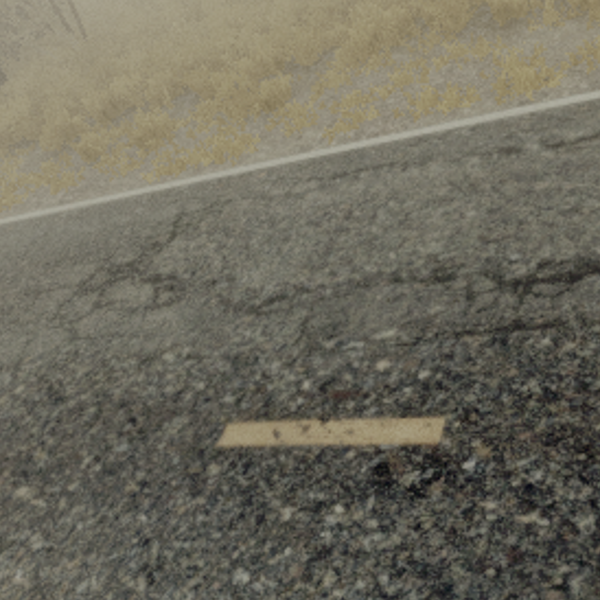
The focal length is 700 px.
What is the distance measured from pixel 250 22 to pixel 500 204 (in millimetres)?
8395

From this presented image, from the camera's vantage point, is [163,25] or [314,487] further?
[163,25]

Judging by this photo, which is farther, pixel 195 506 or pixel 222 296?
pixel 222 296

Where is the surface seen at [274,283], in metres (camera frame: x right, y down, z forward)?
(-0.16, -0.14, 5.66)

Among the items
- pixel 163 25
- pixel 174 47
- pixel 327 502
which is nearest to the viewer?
pixel 327 502

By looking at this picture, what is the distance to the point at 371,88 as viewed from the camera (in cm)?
821

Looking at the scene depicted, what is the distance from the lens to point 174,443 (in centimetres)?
476

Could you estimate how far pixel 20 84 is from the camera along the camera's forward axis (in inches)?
595

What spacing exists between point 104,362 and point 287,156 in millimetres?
3030

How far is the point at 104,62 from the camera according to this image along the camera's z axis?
13607mm

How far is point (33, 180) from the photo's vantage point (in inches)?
435

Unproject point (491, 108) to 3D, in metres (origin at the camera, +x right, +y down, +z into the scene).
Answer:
(1.91, -1.89, 6.66)

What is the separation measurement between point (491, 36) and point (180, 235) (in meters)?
4.33

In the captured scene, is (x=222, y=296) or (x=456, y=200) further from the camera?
(x=222, y=296)

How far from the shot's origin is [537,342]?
12.8 feet

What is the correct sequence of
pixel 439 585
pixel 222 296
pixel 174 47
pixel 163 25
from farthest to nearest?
pixel 163 25
pixel 174 47
pixel 222 296
pixel 439 585

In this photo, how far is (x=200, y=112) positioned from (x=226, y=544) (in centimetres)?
742

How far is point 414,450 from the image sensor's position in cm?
378

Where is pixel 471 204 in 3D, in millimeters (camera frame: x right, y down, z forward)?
(1357, -744, 5280)

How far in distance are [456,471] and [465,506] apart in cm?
21

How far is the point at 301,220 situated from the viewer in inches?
248

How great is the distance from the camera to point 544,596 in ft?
9.50

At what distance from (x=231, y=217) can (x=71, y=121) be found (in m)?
6.01
